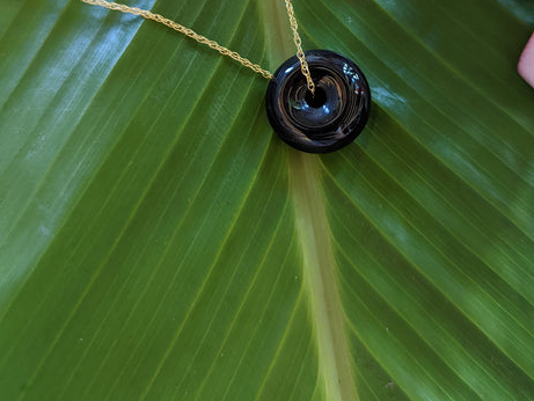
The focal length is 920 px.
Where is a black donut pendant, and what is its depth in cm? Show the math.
Pixel: (321, 107)
Opposite edges: (269, 119), (367, 85)
Size in pixels = √((367 - 269)² + (119 - 85)²) = 104 px
Actual size ≈ 2.0 cm
Depth = focal length × actual size / size in pixels = 920 × 2.0 / 104 = 17.7 cm
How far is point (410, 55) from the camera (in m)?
0.18
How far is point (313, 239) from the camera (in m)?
0.18
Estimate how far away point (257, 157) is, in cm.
18.0
